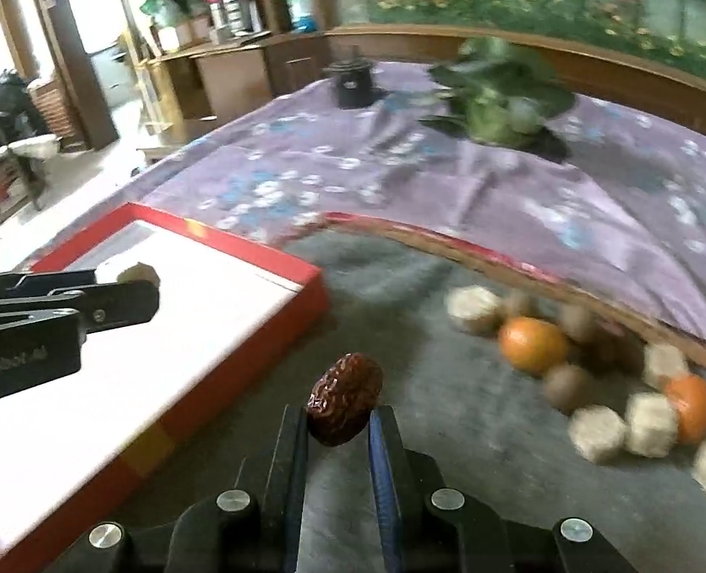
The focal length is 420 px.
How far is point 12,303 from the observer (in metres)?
0.10

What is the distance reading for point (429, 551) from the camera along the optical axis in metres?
0.06

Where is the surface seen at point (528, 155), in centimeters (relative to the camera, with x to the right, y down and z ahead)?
(16.7, -12.6, 36.4)

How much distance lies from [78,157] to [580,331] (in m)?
4.11

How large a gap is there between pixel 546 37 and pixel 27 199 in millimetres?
3594

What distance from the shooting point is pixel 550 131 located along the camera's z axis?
0.41 meters

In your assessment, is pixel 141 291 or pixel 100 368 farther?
pixel 100 368

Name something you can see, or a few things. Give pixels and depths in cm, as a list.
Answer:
- wrinkled dark-red date (346,398): 12.4 cm

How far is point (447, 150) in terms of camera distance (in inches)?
16.58

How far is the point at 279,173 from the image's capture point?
0.43m

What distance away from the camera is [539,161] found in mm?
358

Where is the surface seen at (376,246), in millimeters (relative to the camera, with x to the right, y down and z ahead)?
(16, -28, 293)

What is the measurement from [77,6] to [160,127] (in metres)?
2.53

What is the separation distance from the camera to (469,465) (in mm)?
178

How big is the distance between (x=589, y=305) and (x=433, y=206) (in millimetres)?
158

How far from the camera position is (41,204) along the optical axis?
2.51 m

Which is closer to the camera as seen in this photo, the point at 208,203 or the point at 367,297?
the point at 367,297

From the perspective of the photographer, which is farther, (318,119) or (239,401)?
(318,119)
